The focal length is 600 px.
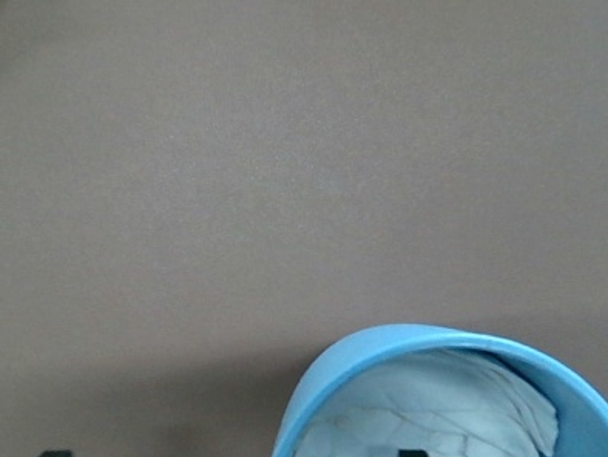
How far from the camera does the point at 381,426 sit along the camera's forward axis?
15.6cm

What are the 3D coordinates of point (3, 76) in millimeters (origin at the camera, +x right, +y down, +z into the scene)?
(-114, -58, 222)

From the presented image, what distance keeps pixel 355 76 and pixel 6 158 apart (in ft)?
0.44

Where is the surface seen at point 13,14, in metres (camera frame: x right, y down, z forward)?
(-0.111, -0.082, 0.223)

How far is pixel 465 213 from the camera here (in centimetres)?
22.4

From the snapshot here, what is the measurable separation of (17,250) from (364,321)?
13.2 cm

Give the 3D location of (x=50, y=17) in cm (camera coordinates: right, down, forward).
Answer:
(-9.7, -8.0, 22.4)

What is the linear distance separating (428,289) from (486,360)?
2.73 inches

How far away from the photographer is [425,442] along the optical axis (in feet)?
0.51

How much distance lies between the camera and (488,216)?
0.734ft

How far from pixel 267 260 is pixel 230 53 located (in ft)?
0.26

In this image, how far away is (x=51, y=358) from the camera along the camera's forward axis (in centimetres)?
21.6

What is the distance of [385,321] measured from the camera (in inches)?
8.68

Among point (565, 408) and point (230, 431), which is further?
point (230, 431)

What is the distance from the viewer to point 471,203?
0.22 meters

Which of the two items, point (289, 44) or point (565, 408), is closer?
point (565, 408)

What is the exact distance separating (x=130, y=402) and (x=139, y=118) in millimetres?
106

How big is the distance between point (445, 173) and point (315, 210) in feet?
0.16

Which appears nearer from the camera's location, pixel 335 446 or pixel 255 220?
pixel 335 446

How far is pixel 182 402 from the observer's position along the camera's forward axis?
0.22 m

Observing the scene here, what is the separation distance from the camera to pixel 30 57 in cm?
22.2
